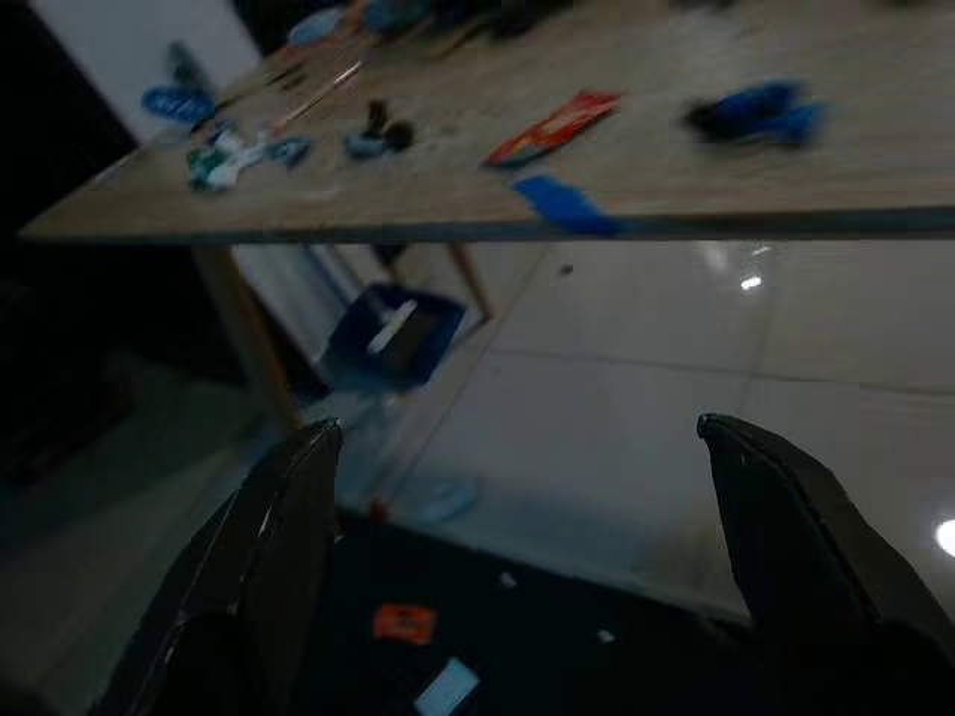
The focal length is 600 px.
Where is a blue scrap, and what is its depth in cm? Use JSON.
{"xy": [564, 206], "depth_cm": 28.2}
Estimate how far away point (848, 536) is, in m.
0.071
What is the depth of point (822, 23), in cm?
32.3
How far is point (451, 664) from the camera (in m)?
0.844
